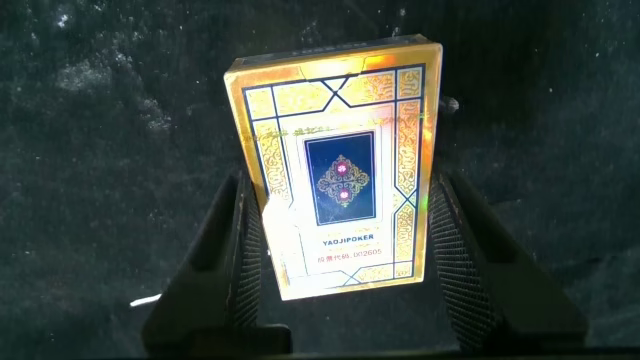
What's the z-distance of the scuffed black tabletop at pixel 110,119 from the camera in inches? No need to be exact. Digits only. 4
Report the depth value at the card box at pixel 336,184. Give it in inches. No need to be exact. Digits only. 4
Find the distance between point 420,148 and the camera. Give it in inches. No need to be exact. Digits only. 4
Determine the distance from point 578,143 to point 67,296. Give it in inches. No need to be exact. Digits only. 9
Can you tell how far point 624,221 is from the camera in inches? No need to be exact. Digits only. 6
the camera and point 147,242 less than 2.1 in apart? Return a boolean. false
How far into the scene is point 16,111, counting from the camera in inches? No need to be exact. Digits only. 4
